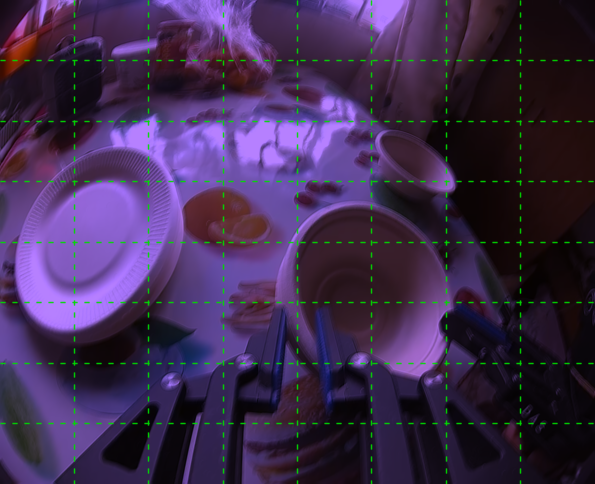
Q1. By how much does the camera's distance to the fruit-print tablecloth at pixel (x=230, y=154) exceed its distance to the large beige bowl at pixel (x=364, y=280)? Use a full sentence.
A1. Along the viewing axis, the fruit-print tablecloth at pixel (x=230, y=154) lies beyond the large beige bowl at pixel (x=364, y=280) by 7.0 centimetres.

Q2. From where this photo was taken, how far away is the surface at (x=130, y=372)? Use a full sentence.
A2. The depth of the surface at (x=130, y=372) is 11.6 centimetres.

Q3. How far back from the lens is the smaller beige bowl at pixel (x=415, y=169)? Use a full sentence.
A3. The distance between the camera and the smaller beige bowl at pixel (x=415, y=169) comes out to 34.4 centimetres.

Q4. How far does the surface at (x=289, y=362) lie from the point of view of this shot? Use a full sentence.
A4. The camera sees the surface at (x=289, y=362) at a depth of 15.5 centimetres.

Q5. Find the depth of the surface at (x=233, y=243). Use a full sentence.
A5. The camera sees the surface at (x=233, y=243) at a depth of 19.8 centimetres.

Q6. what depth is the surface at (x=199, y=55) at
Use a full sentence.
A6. The distance from the camera to the surface at (x=199, y=55) is 34.7 centimetres.

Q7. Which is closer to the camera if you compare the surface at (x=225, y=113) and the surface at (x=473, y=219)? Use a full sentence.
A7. Comparing the surface at (x=225, y=113) and the surface at (x=473, y=219), the smaller distance from the camera belongs to the surface at (x=225, y=113).

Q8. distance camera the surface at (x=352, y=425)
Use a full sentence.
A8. The image puts the surface at (x=352, y=425) at a depth of 13.6 centimetres.

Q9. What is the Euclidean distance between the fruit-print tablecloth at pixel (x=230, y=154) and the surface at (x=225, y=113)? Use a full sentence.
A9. The real-world distance between the fruit-print tablecloth at pixel (x=230, y=154) and the surface at (x=225, y=113) is approximately 11.4 centimetres.

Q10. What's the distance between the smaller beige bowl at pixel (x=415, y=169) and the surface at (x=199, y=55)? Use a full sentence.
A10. The smaller beige bowl at pixel (x=415, y=169) and the surface at (x=199, y=55) are 46.4 centimetres apart.

